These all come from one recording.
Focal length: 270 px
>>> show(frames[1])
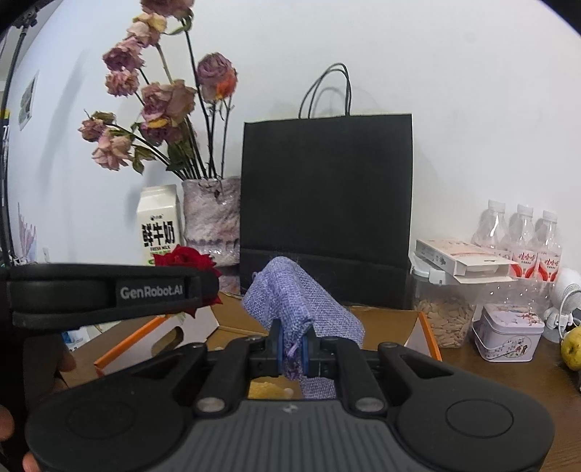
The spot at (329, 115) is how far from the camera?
419 mm
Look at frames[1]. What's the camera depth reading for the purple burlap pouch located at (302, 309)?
125 mm
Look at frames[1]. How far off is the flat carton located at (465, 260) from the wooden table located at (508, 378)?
187 mm
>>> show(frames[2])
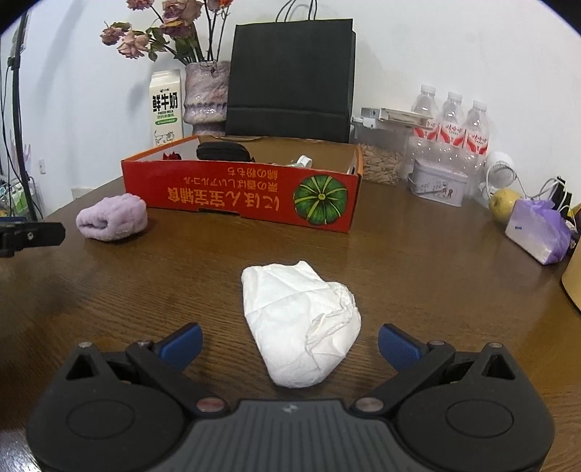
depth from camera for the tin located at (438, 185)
427 mm
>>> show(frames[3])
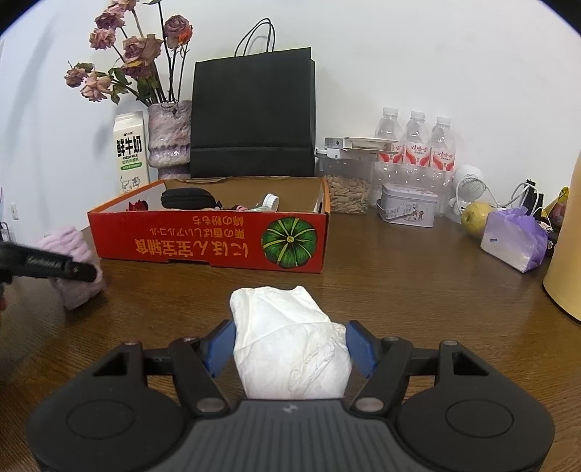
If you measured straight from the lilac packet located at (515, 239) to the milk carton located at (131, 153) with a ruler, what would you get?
744 mm
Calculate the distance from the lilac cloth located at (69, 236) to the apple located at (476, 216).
592 mm
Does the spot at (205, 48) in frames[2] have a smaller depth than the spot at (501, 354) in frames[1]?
no
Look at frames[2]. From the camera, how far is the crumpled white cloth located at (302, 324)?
163 mm
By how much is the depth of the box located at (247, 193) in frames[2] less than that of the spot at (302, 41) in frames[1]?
87 mm
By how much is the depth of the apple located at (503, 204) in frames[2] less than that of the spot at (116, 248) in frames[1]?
351 mm
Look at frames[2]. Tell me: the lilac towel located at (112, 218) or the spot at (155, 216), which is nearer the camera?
the lilac towel located at (112, 218)
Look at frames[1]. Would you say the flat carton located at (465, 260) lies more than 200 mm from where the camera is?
yes
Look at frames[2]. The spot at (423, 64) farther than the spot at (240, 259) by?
165 mm
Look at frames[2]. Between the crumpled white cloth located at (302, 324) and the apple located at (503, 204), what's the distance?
441 mm
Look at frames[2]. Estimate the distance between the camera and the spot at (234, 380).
144 mm
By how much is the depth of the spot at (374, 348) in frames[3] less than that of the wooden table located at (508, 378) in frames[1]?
159 mm
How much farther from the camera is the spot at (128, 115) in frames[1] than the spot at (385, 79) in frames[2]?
103 mm
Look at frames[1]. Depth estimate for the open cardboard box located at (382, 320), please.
339 mm
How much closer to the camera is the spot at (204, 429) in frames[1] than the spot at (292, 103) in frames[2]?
409 mm
